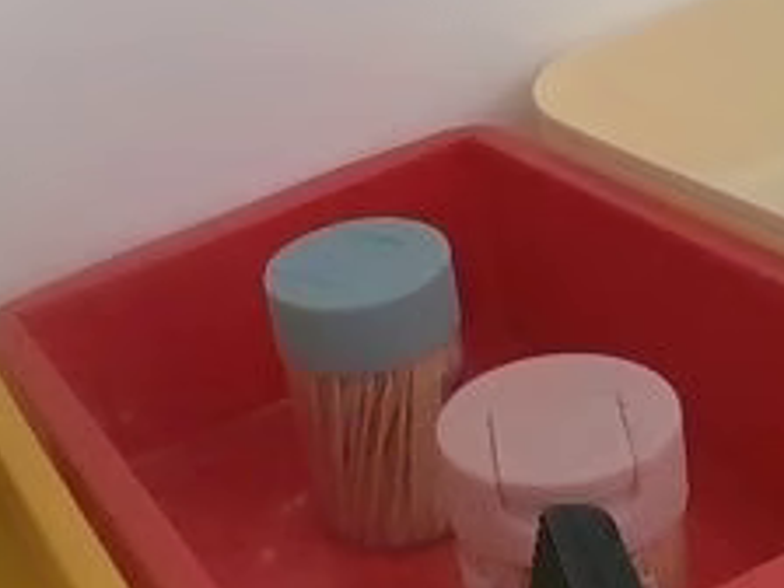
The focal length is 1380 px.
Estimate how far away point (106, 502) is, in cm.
32.9
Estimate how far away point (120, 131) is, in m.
0.42
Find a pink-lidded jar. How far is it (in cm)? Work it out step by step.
Location: (551, 428)
Opposite edges: (452, 521), (687, 488)
Apparent span = sqrt((687 - 452)**2 + (521 - 488)**2) = 237 px
Actual span ~ 4.8 cm
Depth = focal length * actual span / apparent span = 1380 * 4.8 / 237 = 27.9 cm
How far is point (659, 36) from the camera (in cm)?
49.9
